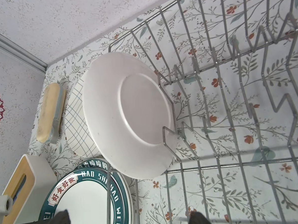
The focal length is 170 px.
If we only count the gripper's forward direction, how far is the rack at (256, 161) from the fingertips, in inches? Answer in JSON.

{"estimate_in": 4.6}

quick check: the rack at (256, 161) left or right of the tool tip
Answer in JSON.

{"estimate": "right"}

